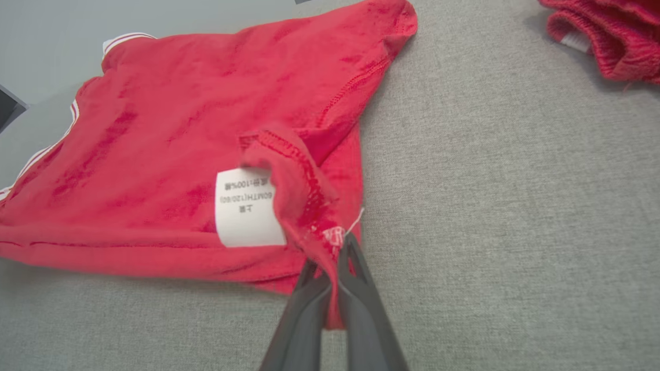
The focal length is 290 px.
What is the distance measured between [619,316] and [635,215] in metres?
0.050

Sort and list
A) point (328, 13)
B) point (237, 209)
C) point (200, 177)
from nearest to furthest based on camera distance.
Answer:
1. point (237, 209)
2. point (200, 177)
3. point (328, 13)

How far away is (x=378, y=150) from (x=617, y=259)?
0.131m

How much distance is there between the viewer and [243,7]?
698 millimetres

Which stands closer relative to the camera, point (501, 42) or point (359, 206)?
point (359, 206)

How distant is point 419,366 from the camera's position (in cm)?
12.0

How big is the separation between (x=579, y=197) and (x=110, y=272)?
0.270 metres

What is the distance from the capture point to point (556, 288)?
123 millimetres

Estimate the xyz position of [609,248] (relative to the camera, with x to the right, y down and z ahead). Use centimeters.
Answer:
(12.8, 2.8, 12.5)

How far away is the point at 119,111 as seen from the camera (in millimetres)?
287

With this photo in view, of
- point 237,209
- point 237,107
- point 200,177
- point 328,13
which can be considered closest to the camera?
point 237,209

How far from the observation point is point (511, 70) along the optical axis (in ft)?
0.650

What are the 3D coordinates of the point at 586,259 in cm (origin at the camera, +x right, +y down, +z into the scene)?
(11.7, 3.4, 12.5)

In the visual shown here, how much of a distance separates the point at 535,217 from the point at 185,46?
13.49 inches

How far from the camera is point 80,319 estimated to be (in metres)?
0.185

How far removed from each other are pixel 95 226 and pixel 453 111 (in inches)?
10.55

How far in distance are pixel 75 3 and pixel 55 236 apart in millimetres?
811

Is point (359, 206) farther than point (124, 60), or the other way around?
point (124, 60)

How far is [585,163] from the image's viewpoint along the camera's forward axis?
0.149m

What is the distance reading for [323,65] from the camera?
23.0 cm

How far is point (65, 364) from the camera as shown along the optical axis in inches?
6.68

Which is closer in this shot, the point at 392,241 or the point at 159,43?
the point at 392,241

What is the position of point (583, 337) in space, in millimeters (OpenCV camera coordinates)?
(106, 63, 110)
